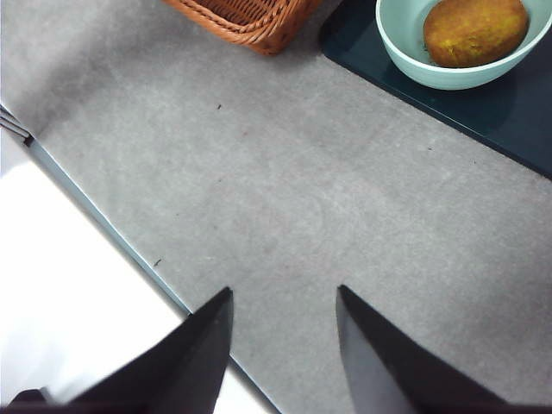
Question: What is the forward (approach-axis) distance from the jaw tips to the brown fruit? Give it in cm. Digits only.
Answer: 20.0

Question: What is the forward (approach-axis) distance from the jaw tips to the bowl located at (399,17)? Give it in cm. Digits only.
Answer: 24.8

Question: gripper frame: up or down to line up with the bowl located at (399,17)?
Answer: up

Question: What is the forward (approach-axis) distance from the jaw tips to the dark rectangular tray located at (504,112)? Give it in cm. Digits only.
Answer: 20.1

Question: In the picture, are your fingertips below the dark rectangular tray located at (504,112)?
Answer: yes

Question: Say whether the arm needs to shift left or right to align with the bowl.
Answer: right

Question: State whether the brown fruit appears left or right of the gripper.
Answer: right

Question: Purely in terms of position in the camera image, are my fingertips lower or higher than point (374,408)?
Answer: higher

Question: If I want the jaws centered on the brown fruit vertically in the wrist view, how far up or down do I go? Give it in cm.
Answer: 8.6 up

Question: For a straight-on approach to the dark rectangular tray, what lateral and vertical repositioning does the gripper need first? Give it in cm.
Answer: 17.0 to the right, then 3.0 up

